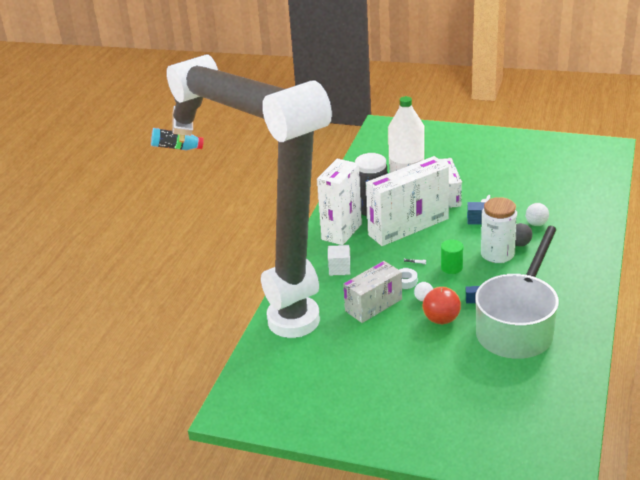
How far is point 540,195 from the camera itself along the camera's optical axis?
8.395ft

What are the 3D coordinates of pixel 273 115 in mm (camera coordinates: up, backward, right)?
(227, -1782, -85)

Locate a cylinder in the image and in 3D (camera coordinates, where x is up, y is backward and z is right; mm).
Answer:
(451, 256), at (-38, -2275, 305)

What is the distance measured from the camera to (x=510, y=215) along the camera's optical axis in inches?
88.80

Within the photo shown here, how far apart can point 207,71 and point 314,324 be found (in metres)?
0.61

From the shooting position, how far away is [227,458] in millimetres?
3000

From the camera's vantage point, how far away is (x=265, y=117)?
5.959 feet

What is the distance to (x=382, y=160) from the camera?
97.24 inches

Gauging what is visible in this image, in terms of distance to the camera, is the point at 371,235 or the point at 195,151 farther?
the point at 195,151

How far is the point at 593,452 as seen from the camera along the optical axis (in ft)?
6.00

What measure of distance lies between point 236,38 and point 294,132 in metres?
3.79

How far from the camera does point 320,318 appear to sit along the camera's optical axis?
2202mm

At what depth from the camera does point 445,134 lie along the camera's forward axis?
2857 mm

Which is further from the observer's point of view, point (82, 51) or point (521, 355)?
point (82, 51)

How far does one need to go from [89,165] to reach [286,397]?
9.231 feet

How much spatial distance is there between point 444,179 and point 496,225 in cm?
22.0

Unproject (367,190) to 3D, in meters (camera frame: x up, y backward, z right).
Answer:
(0.120, -2.380, 0.115)

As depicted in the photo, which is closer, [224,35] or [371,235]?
[371,235]
